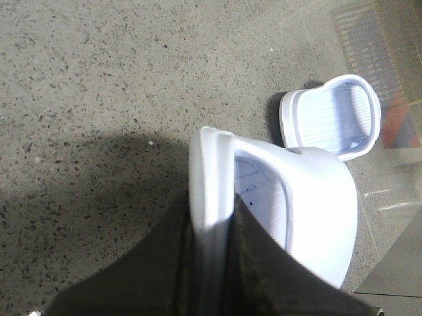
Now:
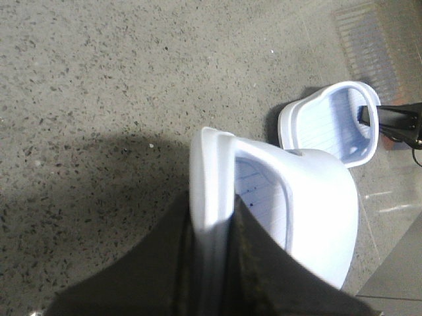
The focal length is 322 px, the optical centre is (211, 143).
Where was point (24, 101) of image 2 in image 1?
[24, 98]
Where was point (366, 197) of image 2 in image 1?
[366, 195]
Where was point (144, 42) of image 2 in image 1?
[143, 40]
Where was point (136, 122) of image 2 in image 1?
[135, 120]
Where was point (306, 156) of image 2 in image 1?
[305, 154]
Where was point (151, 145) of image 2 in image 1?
[150, 143]
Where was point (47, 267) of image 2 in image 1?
[47, 263]
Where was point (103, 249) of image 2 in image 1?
[103, 245]
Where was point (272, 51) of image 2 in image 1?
[271, 49]
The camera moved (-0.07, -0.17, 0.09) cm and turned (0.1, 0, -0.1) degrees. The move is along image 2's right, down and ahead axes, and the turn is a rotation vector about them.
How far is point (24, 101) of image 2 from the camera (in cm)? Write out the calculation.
In image 1: (24, 98)
Lens distortion: small
Corrected for the turn = (24, 98) rotated by (-0.1, 0, 0.1) degrees = (24, 98)
Disparity in y = 98 − 101 = -3 px, too small to triangulate
Depth ≈ 17.3 cm
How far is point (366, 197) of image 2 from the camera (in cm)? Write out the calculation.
In image 1: (366, 195)
Lens distortion: small
Corrected for the turn = (366, 195) rotated by (-0.1, 0, 0.1) degrees = (366, 196)
Disparity in y = 196 − 197 = -1 px, too small to triangulate
Depth ≈ 44.0 cm
